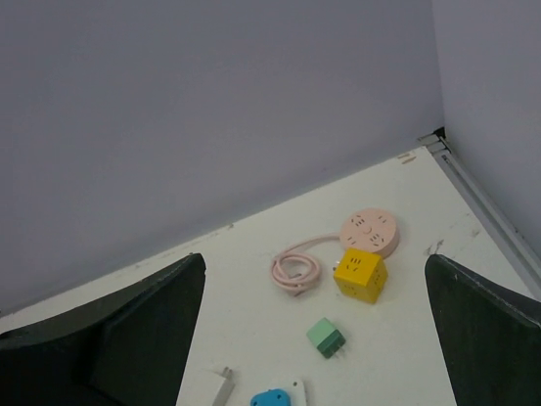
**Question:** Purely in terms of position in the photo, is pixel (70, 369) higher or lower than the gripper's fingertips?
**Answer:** lower

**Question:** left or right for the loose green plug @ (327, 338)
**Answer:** right

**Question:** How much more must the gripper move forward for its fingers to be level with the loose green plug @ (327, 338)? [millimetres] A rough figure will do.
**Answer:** 143

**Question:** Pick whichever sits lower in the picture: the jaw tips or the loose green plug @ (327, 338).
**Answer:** the loose green plug @ (327, 338)

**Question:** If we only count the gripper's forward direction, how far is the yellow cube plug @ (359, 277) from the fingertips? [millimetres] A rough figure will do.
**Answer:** 219

